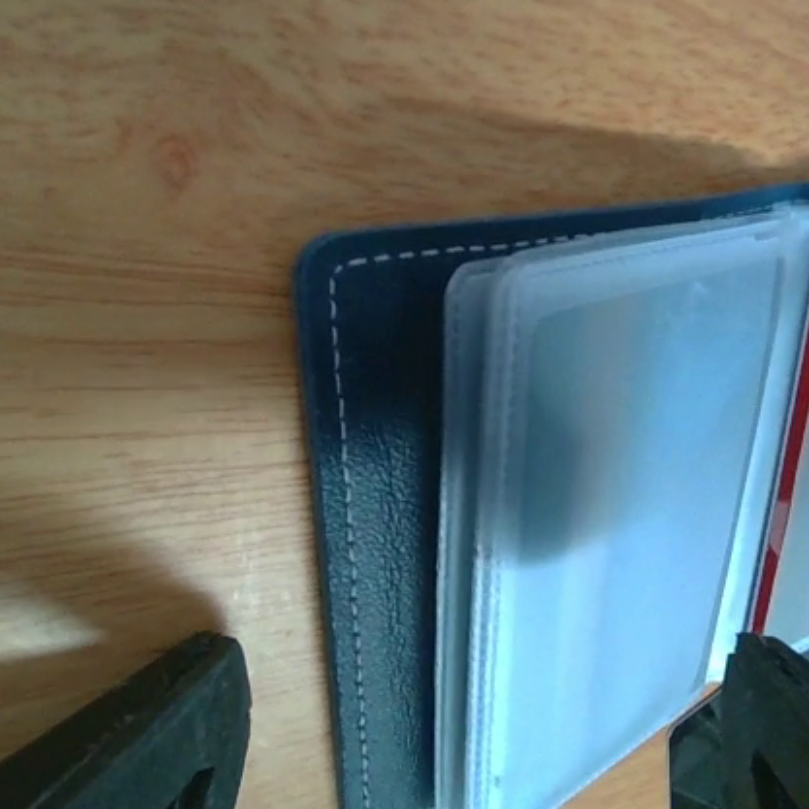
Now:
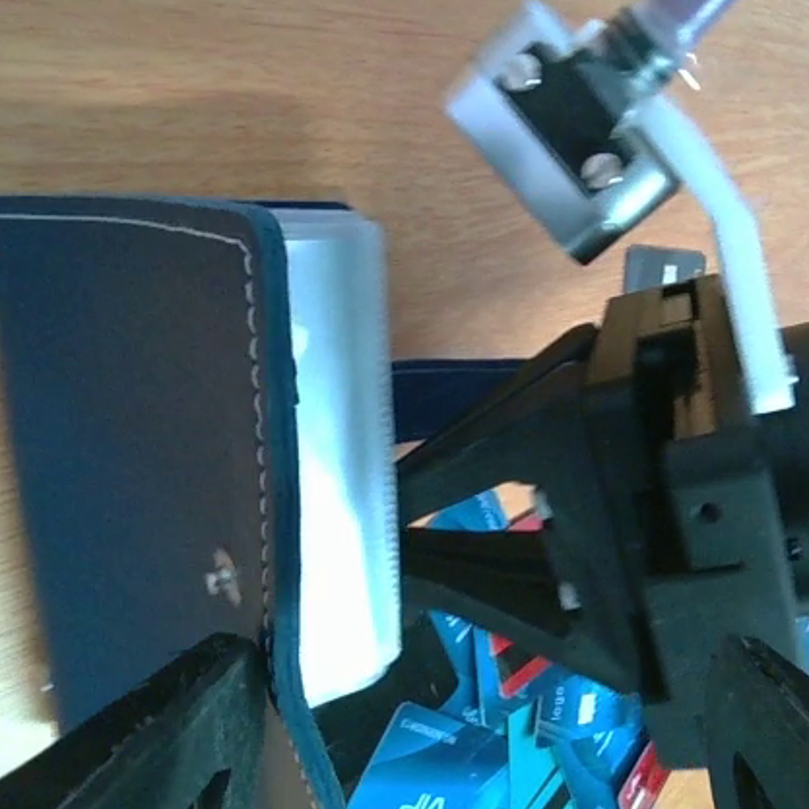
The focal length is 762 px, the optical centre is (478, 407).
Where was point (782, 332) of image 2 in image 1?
out of view
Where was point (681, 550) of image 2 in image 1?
out of view
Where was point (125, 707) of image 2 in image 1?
on the gripper
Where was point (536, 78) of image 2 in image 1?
out of view
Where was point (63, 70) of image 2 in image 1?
out of view
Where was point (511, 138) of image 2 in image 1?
out of view
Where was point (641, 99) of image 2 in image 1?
out of view
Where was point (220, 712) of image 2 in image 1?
on the gripper
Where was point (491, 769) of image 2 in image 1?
out of view
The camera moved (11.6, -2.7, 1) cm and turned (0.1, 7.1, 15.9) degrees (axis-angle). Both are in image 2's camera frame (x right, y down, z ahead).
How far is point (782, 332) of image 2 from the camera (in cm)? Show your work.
Match in image 1: out of view, so can't triangulate
Estimated depth: about 14.3 cm
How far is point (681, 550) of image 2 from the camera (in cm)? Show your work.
Match in image 1: out of view, so can't triangulate
Estimated depth: about 11.4 cm
